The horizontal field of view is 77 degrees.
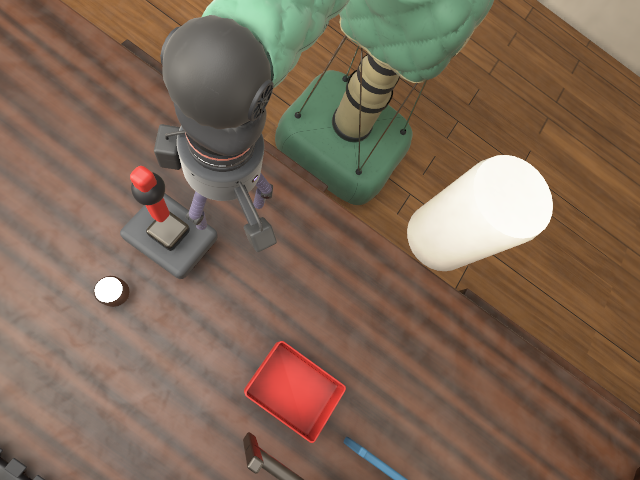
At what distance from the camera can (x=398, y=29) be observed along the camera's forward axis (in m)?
1.00

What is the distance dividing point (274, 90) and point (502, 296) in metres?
1.43

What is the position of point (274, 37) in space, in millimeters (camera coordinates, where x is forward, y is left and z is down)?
(295, 33, -148)

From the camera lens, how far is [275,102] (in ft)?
6.19

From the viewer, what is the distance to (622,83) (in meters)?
2.42

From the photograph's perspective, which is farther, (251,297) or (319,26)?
(251,297)

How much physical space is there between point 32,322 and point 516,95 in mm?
2377

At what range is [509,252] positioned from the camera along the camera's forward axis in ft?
6.36

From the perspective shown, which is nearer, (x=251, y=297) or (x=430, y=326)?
(x=251, y=297)

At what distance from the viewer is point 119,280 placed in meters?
0.77

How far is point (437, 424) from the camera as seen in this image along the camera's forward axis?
86.5 centimetres

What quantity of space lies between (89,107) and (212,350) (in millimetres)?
596

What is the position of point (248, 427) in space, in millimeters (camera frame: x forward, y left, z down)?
(786, 139, 365)

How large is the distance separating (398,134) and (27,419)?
154.6 cm

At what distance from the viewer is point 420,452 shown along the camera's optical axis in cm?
84.2

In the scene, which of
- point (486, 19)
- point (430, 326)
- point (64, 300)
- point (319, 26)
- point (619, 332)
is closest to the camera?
point (319, 26)

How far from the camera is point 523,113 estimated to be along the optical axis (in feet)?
7.20

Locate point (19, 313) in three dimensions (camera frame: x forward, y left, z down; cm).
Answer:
(75.6, 56.2, 13.8)

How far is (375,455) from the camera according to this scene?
0.82 metres

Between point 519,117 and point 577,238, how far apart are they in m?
0.70

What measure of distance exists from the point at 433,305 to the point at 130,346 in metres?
0.65

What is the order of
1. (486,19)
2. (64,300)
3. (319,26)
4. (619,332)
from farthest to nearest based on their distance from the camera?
(486,19) > (619,332) > (64,300) > (319,26)

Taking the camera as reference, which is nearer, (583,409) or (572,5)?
(583,409)
